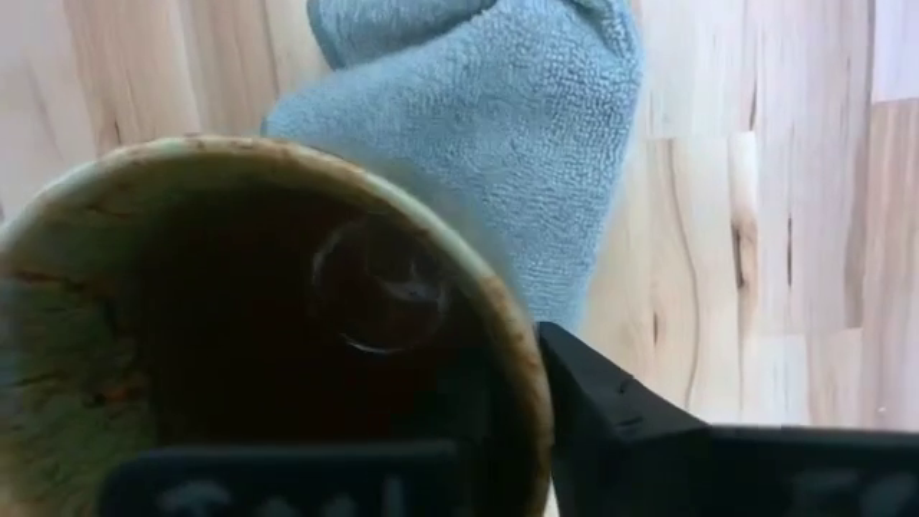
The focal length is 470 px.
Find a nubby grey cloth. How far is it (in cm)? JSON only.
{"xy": [480, 88], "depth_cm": 15.0}
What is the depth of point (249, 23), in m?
0.179
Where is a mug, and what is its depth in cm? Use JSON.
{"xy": [260, 296], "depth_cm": 14.9}
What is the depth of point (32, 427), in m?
0.086
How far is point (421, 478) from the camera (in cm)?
3.6
